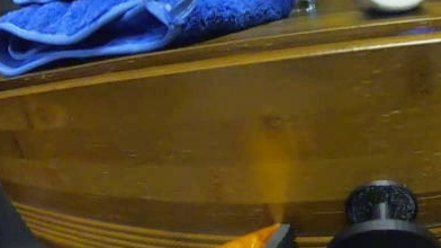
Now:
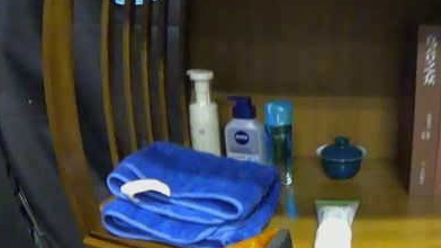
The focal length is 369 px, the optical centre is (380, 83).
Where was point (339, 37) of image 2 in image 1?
out of view
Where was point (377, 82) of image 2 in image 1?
out of view
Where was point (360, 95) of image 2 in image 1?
out of view
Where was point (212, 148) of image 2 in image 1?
out of view
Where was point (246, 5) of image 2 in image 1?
out of view
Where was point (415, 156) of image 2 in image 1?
out of view
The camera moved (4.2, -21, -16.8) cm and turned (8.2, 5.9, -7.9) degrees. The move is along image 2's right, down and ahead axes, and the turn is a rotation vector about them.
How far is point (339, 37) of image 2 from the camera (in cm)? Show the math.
Same point in image 1: out of view, so can't triangulate
Depth by eye ≈ 61.1 cm
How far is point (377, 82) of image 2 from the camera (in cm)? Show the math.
Same point in image 1: out of view, so can't triangulate
Depth by eye ≈ 62.6 cm
